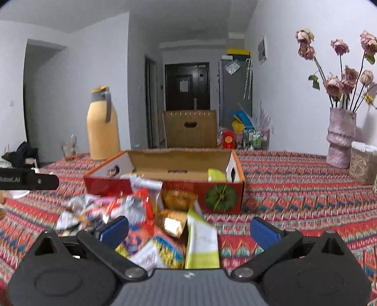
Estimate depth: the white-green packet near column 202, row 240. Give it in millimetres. ~228mm
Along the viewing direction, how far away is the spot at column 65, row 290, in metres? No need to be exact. ~0.03m
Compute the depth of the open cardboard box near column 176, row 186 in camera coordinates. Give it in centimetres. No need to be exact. ~32cm
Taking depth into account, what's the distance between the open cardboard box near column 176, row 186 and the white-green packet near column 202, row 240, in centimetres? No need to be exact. ~12cm
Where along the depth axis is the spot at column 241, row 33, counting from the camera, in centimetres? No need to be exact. ~321cm
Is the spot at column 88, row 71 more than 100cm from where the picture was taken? yep
